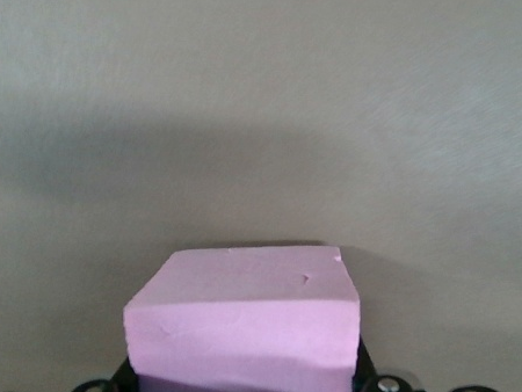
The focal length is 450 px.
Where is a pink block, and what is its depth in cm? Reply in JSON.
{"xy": [243, 334], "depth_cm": 11.8}
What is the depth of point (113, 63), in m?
0.18
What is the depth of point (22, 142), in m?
0.19
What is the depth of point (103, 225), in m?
0.19
